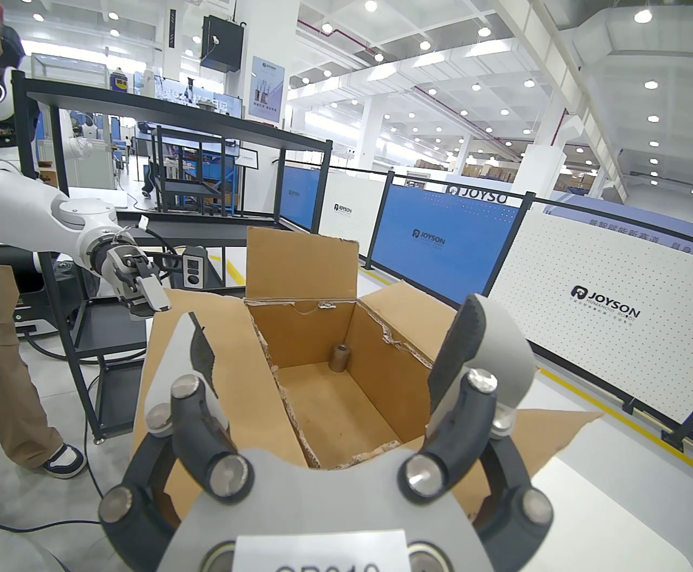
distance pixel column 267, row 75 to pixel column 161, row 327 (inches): 150
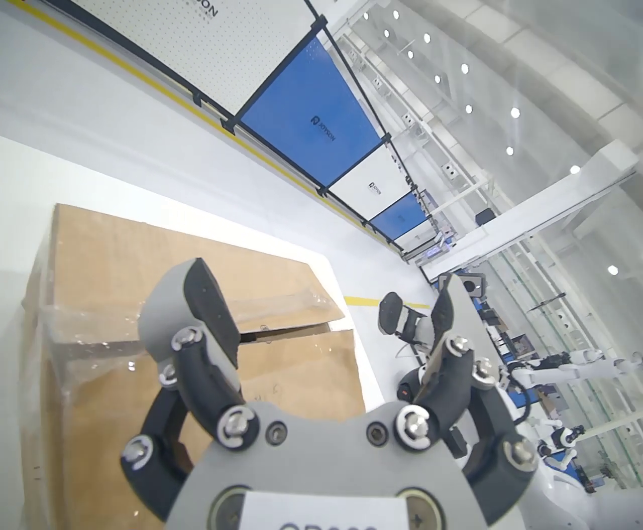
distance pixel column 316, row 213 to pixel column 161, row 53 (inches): 75
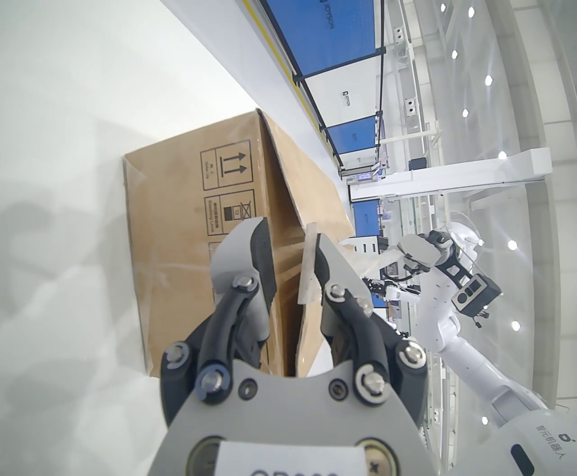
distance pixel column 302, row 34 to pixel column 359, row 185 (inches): 207
